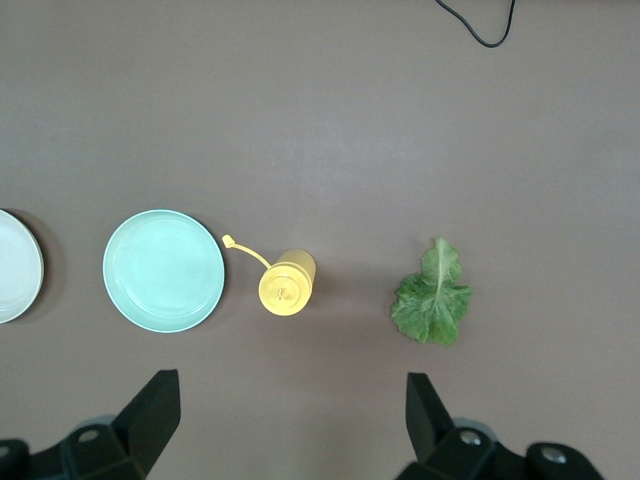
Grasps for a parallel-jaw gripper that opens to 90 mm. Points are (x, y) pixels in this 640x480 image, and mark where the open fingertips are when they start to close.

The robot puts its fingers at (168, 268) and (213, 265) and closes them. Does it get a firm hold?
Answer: No

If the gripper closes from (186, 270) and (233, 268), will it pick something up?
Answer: Yes

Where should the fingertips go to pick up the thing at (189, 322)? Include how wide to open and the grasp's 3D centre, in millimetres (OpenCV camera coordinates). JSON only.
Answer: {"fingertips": [[142, 207], [162, 254]], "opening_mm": 82, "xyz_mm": [-277, -17, 627]}

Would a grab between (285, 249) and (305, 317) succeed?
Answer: Yes

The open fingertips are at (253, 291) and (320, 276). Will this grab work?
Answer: Yes

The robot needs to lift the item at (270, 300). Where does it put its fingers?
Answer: [[255, 284], [317, 277]]

